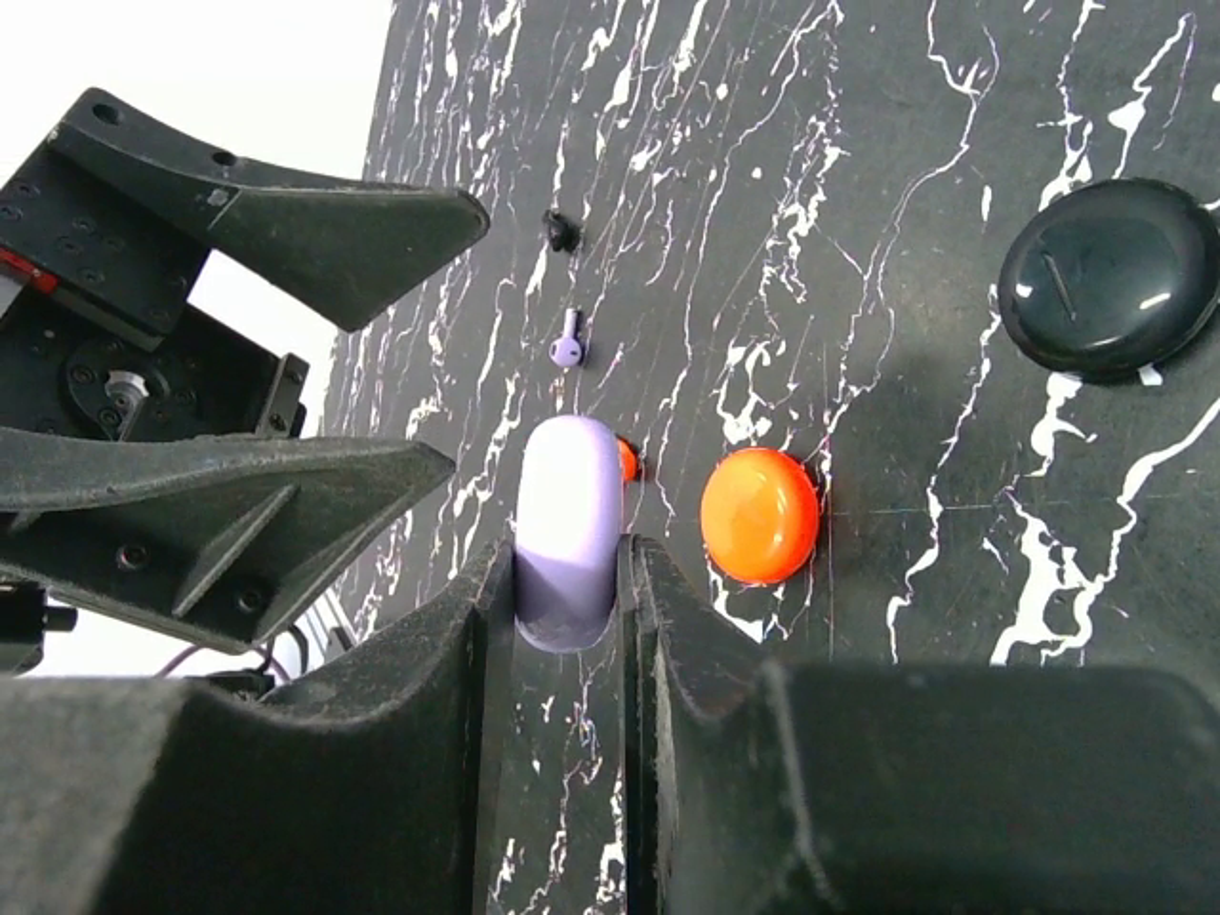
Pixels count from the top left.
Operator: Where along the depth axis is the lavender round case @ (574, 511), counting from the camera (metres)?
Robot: 0.136 m
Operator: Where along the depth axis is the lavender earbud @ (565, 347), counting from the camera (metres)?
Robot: 0.389 m
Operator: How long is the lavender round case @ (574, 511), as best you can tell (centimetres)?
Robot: 4.7 cm
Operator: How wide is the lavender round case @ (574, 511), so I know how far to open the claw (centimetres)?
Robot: 2.0 cm
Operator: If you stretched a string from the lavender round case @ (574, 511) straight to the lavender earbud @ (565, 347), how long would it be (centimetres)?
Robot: 26.2 cm
